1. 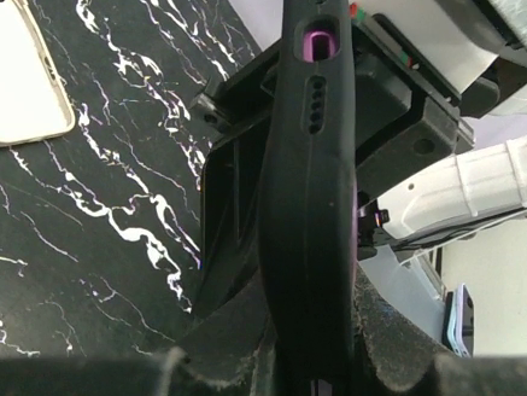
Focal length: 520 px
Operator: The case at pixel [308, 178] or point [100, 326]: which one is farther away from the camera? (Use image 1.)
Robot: Point [100, 326]
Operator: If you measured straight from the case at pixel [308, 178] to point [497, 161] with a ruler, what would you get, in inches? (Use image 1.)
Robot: About 18.2 inches
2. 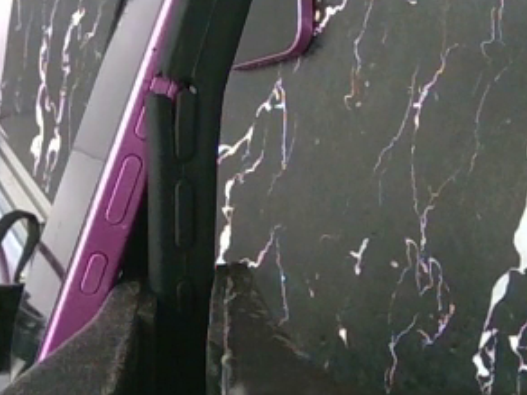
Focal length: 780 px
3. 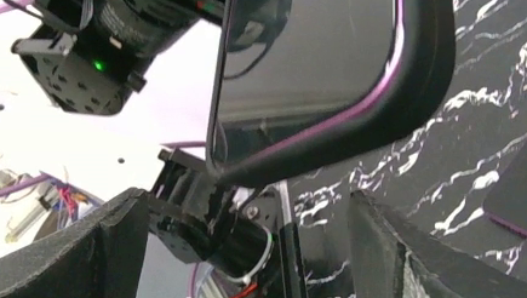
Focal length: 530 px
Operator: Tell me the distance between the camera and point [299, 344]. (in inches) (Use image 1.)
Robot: About 3.0 inches
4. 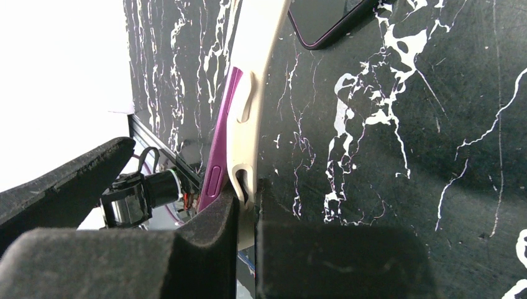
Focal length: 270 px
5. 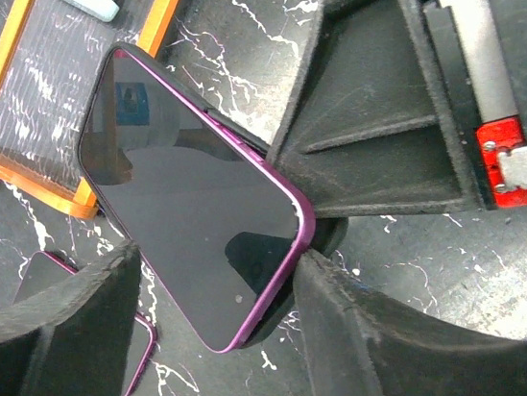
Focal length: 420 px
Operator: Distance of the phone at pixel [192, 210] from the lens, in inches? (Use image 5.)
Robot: About 6.2 inches
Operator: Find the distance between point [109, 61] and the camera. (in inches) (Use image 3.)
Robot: About 12.0 inches
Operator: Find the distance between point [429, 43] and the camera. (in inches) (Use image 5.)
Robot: About 3.7 inches
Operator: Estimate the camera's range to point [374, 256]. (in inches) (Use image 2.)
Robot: About 12.2 inches
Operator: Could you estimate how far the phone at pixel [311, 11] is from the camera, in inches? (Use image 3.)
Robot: About 4.3 inches
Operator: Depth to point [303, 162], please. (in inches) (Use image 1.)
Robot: About 2.8 inches
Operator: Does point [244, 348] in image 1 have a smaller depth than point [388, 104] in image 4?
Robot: Yes
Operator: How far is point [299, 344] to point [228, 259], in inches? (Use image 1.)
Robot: About 5.2 inches
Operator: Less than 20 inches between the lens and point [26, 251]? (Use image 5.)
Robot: Yes
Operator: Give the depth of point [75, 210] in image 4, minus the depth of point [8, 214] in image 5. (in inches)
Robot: -10.3 inches
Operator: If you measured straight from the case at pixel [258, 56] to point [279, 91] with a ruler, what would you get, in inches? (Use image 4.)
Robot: About 7.5 inches
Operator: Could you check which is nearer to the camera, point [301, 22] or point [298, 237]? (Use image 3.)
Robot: Point [301, 22]
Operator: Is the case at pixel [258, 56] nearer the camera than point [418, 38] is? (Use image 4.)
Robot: Yes
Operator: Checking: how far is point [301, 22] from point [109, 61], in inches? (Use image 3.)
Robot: About 8.6 inches
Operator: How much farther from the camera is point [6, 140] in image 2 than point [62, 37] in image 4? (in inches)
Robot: 6.7 inches
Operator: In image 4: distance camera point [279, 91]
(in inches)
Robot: About 10.5 inches
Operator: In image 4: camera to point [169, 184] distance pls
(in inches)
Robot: About 19.3 inches
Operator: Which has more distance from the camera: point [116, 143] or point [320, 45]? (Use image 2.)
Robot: Point [320, 45]
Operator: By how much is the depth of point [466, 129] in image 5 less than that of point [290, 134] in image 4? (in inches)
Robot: 6.9 inches
